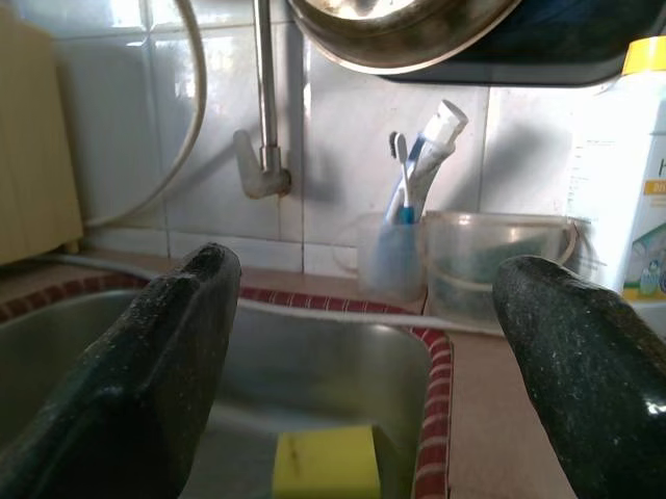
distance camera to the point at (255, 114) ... 47.2cm.
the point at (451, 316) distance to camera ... 34.6cm.
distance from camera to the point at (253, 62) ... 46.0cm.
